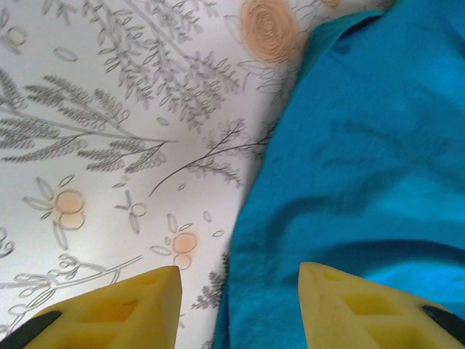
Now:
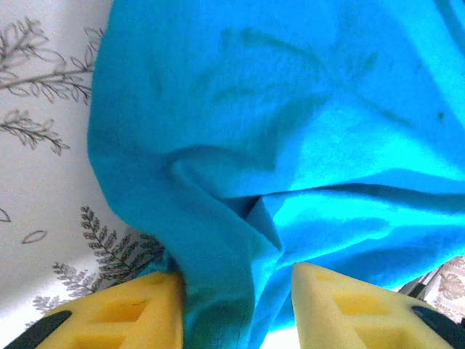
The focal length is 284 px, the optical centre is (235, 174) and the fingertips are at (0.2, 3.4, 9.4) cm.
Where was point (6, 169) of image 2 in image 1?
[215, 193]
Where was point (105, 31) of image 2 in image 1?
[276, 122]
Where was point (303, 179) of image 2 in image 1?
[384, 228]
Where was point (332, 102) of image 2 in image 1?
[410, 174]
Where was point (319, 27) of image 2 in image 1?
[401, 119]
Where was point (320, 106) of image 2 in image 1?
[400, 176]
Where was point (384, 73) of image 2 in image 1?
[458, 153]
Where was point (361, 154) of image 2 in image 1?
[433, 214]
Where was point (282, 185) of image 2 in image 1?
[368, 229]
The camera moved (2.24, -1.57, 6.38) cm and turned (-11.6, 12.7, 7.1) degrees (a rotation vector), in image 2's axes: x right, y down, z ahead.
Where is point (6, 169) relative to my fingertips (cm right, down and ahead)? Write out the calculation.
Match in image 1: (215, 193)
Lens distortion: small
Corrected for the turn = (215, 193) rotated by (11.6, -12.7, -7.1) degrees = (148, 141)
Disparity in x = 148 - 6 = 142 px
Pixels from centre = 148 - 235 = -87 px
Depth = (focal length * move right - pixels from centre * move ahead) / disparity = (284 * 2.24 - (-87) * 6.38) / 142 = (636.16 - (-555.06)) / 142 = 1191.22 / 142 = 8.4 cm
Right of the camera = (x - centre x) * depth / focal length = (6 - 235) * 8.4 / 284 = -6.8 cm
Down from the camera = (y - centre y) * depth / focal length = (169 - 174) * 8.4 / 284 = -0.1 cm
From the fingertips = (right, down, depth) - fingertips = (-6.8, -0.1, 8.4) - (0.2, 3.4, 9.4) = (-7.0, -3.5, -1.0) cm
Is that point where the fingertips would close? no
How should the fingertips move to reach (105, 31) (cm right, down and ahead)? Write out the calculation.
Match in image 1: (276, 122)
Lens distortion: small
Corrected for the turn = (276, 122) rotated by (11.6, -12.7, -7.1) degrees = (202, 59)
Disparity in x = 202 - 105 = 97 px
Pixels from centre = 202 - 235 = -33 px
Depth = (focal length * move right - pixels from centre * move ahead) / disparity = (284 * 2.24 - (-33) * 6.38) / 97 = (636.16 - (-210.54)) / 97 = 846.7 / 97 = 8.7 cm
Right of the camera = (x - centre x) * depth / focal length = (105 - 235) * 8.7 / 284 = -4.0 cm
Down from the camera = (y - centre y) * depth / focal length = (31 - 174) * 8.7 / 284 = -4.4 cm
From the fingertips = (right, down, depth) - fingertips = (-4.0, -4.4, 8.7) - (0.2, 3.4, 9.4) = (-4.2, -7.8, -0.7) cm
Is that point where the fingertips would close? no
